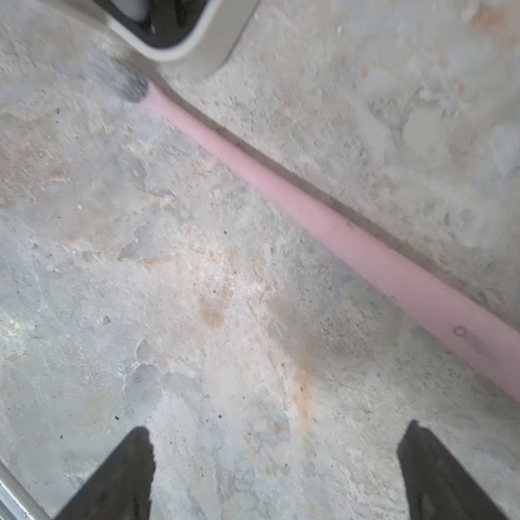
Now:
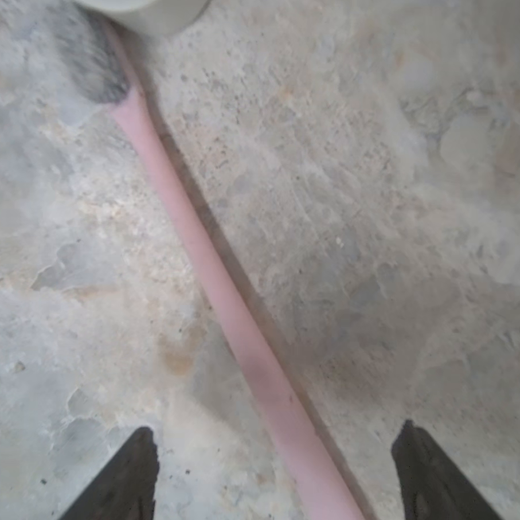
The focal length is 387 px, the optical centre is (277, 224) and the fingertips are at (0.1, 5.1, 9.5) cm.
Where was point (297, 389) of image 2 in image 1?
[303, 343]
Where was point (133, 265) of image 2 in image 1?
[183, 240]
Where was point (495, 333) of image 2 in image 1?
[470, 294]
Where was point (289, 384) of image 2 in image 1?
[296, 339]
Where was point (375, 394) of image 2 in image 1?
[369, 350]
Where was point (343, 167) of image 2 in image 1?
[329, 157]
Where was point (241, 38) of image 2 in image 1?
[253, 72]
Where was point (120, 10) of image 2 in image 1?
[171, 59]
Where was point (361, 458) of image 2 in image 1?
[362, 413]
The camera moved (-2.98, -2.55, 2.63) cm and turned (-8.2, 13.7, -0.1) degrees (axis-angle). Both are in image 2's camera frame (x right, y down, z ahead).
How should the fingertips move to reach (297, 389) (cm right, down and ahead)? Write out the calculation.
Match in image 1: (303, 343)
Lens distortion: small
Corrected for the turn = (303, 343) rotated by (8.2, -13.7, 0.1) degrees = (210, 285)
Parallax in y = 285 - 389 = -104 px
Pixels from centre = 285 - 224 = 61 px
Depth = (focal length * move down - pixels from centre * move ahead) / parallax = (387 * (-2.55) - 61 * 2.63) / (-104) = (-986.85 - 160.43) / (-104) = -1147.28 / (-104) = 11.0 cm
Right of the camera ~ 0.6 cm
Down from the camera ~ 4.4 cm
Offset = (right, down, depth) - fingertips = (0.6, 4.4, 11.0) - (0.1, 5.1, 9.5) = (0.5, -0.7, 1.5) cm
If I closed now, would that point be between the fingertips? no
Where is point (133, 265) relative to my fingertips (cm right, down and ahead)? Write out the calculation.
Match in image 1: (183, 240)
Lens distortion: small
Corrected for the turn = (183, 240) rotated by (8.2, -13.7, 0.1) degrees = (76, 183)
Parallax in y = 183 - 265 = -82 px
Pixels from centre = 183 - 224 = -41 px
Depth = (focal length * move down - pixels from centre * move ahead) / parallax = (387 * (-2.55) - (-41) * 2.63) / (-82) = (-986.85 - (-107.83)) / (-82) = -879.02 / (-82) = 10.7 cm
Right of the camera = (x - centre x) * depth / focal length = (133 - 277) * 10.7 / 387 = -4.0 cm
Down from the camera = (y - centre y) * depth / focal length = (265 - 224) * 10.7 / 387 = 1.1 cm
Offset = (right, down, depth) - fingertips = (-4.0, 1.1, 10.7) - (0.1, 5.1, 9.5) = (-4.1, -4.0, 1.2) cm
If I closed now, would that point be between the fingertips? no
